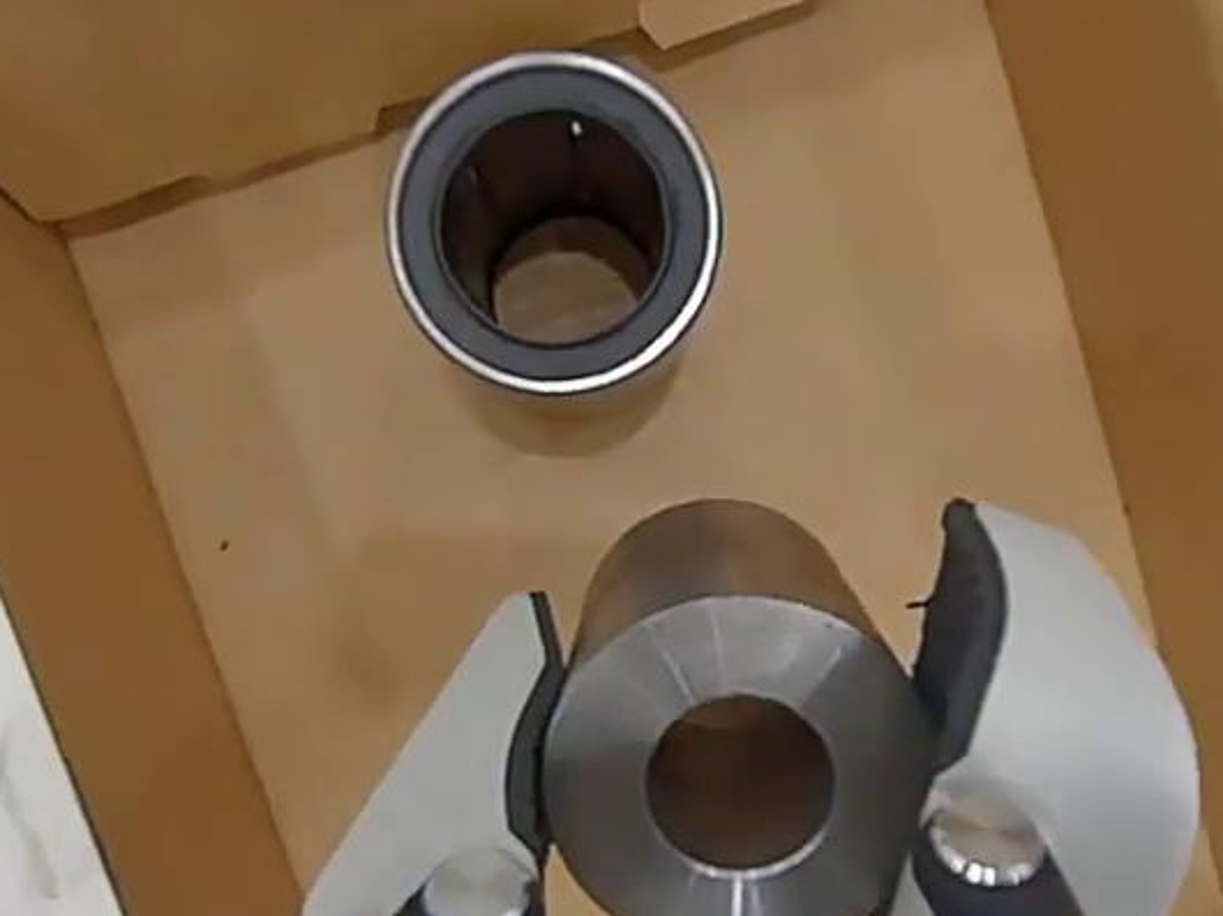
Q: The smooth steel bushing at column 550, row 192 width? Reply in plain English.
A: The breadth of the smooth steel bushing at column 550, row 192 is about 0.051 meters.
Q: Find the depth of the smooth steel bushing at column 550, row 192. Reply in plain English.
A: The depth at the smooth steel bushing at column 550, row 192 is 0.202 meters.
